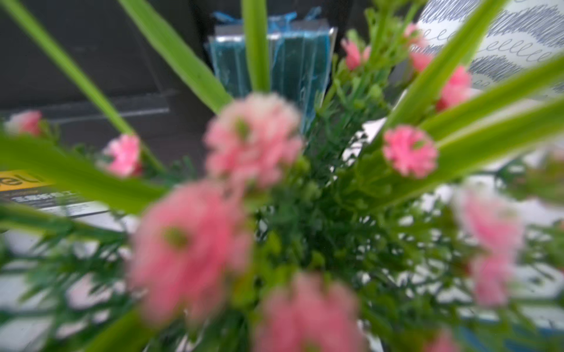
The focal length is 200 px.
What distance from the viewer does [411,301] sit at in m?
0.068

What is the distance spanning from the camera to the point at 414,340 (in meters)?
0.064

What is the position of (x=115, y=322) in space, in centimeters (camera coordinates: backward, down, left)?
(-5.7, 4.1, 4.7)

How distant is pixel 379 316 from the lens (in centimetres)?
7.5

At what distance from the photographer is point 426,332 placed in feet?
0.201

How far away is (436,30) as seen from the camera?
0.872 feet

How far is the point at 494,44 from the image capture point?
0.873 ft

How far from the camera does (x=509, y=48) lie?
10.50 inches

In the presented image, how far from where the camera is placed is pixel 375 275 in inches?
3.30

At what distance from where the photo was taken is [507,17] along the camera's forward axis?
0.794ft
